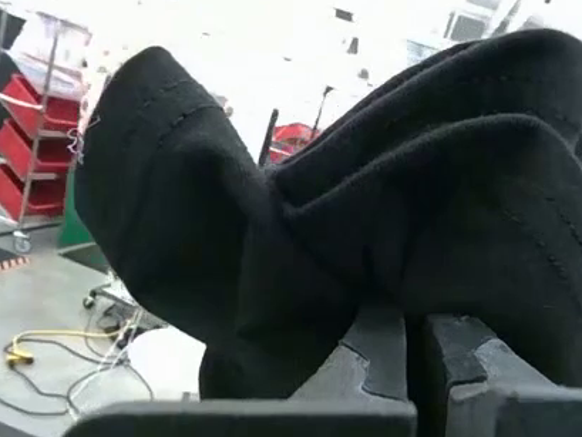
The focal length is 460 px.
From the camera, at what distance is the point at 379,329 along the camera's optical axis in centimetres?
7.9

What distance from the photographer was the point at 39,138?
3983mm

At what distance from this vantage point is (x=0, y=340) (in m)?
2.892

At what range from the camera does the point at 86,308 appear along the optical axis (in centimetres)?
351.4

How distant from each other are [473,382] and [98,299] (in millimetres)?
3855

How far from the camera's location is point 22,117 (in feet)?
12.986

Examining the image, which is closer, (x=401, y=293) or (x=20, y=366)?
(x=401, y=293)

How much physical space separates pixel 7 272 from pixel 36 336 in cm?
90.3

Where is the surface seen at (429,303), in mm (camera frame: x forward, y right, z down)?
(98, 31, 19)

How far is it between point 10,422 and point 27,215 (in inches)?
94.39

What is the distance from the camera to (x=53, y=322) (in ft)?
10.631

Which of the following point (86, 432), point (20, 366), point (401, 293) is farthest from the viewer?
point (20, 366)

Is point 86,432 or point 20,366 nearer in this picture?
point 86,432

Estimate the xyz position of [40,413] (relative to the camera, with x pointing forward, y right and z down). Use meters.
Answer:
(2.419, -1.248, 0.982)

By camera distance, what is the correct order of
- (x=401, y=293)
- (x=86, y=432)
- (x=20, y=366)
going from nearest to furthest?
1. (x=86, y=432)
2. (x=401, y=293)
3. (x=20, y=366)

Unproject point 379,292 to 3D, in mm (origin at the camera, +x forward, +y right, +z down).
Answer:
(104, 20, 17)

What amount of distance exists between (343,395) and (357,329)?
2.2 centimetres

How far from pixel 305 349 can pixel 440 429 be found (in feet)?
0.167

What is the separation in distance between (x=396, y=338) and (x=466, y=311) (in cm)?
2.8

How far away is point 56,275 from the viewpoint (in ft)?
12.750

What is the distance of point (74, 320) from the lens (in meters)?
3.309

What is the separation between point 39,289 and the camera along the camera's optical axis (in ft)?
11.774
